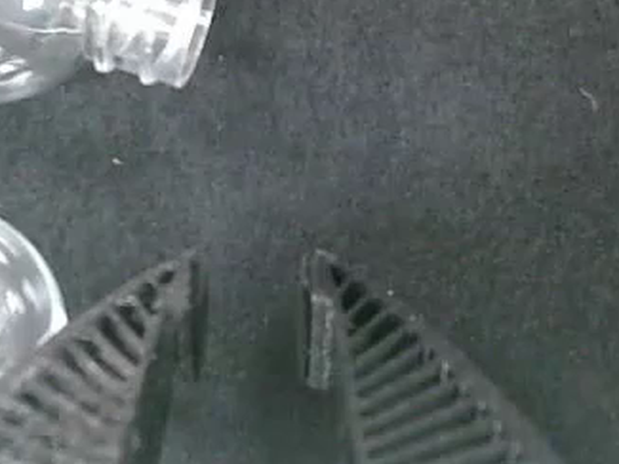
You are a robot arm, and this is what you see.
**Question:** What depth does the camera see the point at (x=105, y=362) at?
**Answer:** Roughly 4.3 in.

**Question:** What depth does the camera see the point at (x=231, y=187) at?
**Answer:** Roughly 6.2 in.

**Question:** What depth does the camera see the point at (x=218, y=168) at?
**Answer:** Roughly 6.2 in.

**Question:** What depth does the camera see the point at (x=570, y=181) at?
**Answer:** Roughly 6.3 in.

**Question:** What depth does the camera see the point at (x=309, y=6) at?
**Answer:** Roughly 6.3 in.

